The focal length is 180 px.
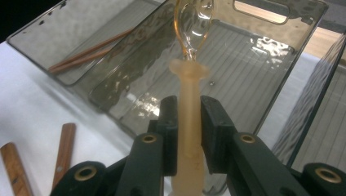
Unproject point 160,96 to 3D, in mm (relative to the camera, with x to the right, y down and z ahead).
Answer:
(-18, -3, 260)

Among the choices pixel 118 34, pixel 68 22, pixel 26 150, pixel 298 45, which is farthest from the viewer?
pixel 118 34

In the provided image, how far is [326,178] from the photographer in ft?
0.17

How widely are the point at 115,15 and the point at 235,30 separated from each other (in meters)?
0.24

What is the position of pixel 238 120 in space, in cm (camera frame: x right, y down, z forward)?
(8.4, 2.9, 22.9)

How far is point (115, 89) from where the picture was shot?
209 millimetres

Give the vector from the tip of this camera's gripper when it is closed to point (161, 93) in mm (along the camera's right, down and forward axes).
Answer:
(-25, -13, 149)

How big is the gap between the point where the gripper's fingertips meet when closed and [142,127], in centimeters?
13.9

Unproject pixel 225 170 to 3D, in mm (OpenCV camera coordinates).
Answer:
(21, 29, 72)

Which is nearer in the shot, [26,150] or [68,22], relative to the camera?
[26,150]

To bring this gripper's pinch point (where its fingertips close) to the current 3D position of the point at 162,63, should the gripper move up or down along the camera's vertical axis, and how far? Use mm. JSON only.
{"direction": "up", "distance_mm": 59}

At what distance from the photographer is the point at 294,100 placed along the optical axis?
0.772 feet

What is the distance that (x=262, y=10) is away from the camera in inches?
10.53

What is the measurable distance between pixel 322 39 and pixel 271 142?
192 millimetres

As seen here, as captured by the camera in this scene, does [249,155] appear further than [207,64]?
No

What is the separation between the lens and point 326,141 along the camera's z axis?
208 millimetres

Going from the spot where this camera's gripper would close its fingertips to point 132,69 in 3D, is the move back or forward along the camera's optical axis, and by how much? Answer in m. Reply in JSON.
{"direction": "forward", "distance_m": 0.107}

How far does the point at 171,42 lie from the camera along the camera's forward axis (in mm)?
267

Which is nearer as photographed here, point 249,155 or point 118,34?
point 249,155

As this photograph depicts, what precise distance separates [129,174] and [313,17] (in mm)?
299

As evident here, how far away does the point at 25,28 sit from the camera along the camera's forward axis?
25.4 cm

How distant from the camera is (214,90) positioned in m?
0.25

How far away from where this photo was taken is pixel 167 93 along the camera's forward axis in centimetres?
26.1

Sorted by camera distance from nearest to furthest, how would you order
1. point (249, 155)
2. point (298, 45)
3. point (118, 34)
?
1. point (249, 155)
2. point (298, 45)
3. point (118, 34)

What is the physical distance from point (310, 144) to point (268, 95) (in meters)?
0.07

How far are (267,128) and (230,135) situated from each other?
181 millimetres

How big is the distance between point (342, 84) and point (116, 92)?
30.1 centimetres
